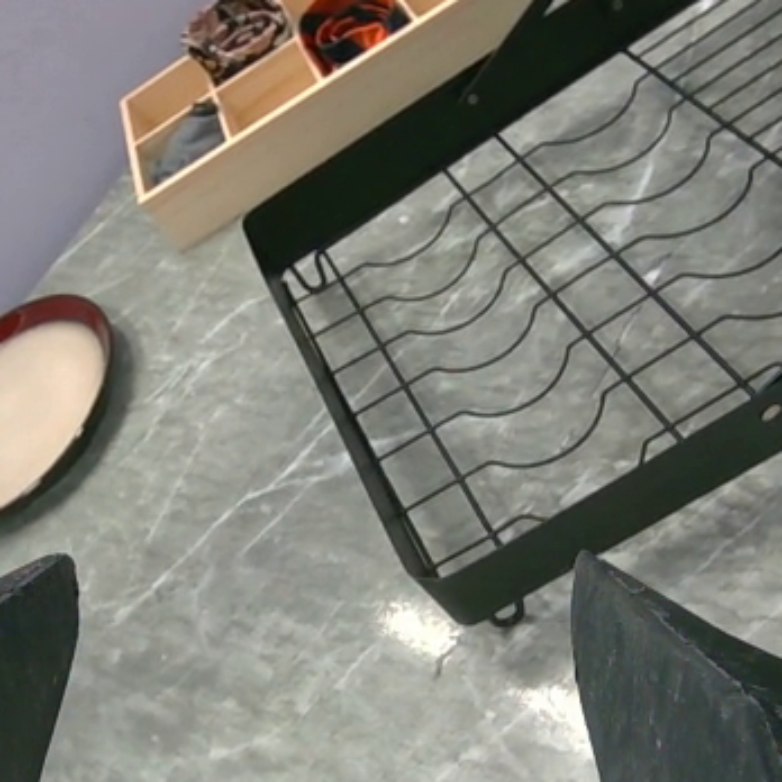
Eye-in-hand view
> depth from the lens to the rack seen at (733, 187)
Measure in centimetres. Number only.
46.2
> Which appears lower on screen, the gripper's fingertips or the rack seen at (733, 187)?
the gripper's fingertips
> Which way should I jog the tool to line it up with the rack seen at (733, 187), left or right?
right
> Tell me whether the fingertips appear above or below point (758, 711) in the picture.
above
